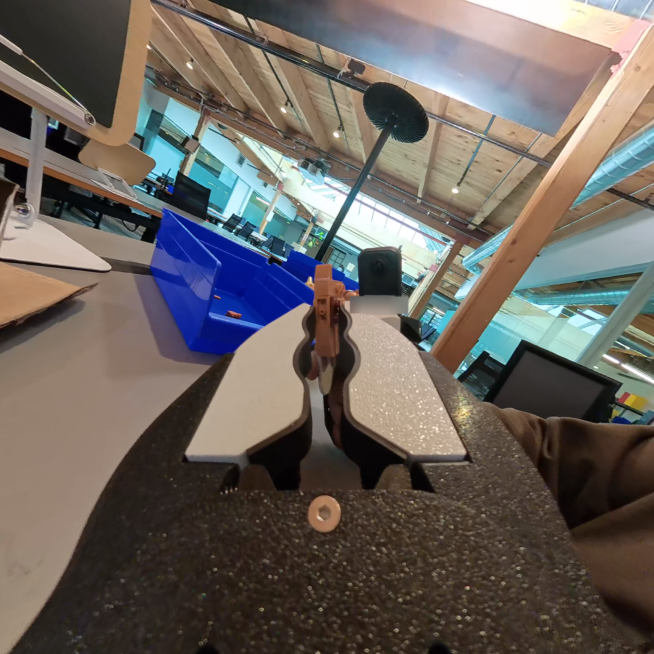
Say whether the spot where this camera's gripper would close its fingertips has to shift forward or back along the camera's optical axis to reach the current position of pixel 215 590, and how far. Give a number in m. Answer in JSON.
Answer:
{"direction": "back", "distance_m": 0.103}

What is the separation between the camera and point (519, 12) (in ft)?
5.374

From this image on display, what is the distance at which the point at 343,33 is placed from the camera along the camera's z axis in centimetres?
196.7

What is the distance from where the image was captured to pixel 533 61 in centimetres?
171.6

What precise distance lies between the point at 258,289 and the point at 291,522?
55.3 centimetres

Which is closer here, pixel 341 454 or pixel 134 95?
pixel 341 454

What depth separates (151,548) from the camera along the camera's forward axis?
45mm

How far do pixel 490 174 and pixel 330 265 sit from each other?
5263 mm

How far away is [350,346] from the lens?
0.098m

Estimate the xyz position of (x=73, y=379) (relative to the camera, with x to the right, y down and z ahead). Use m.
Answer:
(-0.172, 0.035, 0.186)

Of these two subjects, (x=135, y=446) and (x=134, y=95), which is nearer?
(x=135, y=446)

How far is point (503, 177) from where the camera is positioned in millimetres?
4077

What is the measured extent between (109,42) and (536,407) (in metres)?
1.190

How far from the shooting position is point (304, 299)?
0.481m

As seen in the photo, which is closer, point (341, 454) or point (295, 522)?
point (295, 522)

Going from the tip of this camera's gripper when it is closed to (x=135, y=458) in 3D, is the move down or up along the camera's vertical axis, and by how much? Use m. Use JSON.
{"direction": "down", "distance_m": 0.040}

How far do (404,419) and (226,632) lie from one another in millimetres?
51

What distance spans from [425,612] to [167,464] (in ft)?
0.182

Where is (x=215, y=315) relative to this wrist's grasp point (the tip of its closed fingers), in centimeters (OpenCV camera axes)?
(-11.3, -0.2, 13.4)

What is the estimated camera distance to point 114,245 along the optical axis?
0.480m

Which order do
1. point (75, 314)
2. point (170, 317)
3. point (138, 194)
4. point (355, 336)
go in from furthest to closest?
point (138, 194), point (170, 317), point (75, 314), point (355, 336)

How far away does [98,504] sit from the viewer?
0.180ft

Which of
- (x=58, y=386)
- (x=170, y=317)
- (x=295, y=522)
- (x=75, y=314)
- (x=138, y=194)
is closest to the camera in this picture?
(x=295, y=522)

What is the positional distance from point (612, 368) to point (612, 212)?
6.945 ft

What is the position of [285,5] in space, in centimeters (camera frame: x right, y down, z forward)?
(-30.9, -239.7, 204.6)

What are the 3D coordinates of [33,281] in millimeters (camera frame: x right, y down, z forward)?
(-263, -40, 246)

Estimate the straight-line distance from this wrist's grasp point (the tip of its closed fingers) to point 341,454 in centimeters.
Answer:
18.4
